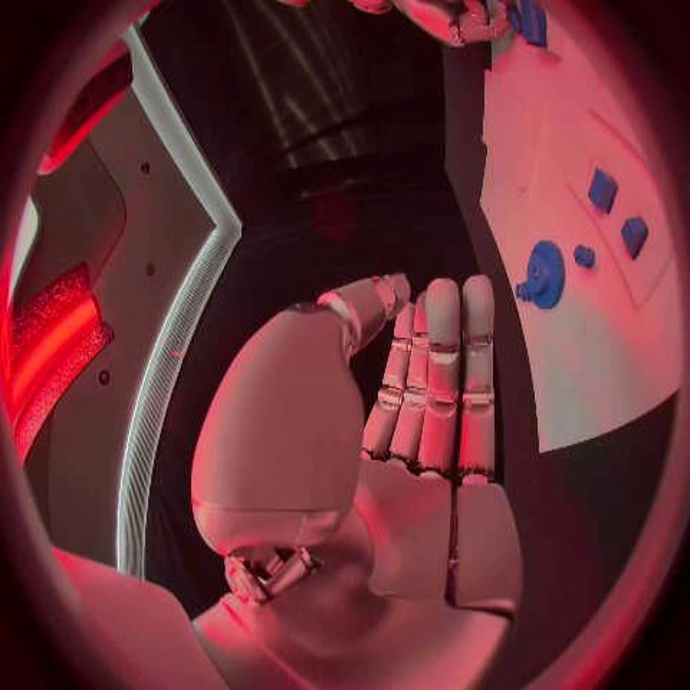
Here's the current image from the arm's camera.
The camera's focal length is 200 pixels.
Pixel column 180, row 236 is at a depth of 38 inches.
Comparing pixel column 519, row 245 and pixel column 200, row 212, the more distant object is pixel column 200, row 212.
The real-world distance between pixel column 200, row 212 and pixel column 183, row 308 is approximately 24 inches.
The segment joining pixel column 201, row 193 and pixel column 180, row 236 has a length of 12 inches.
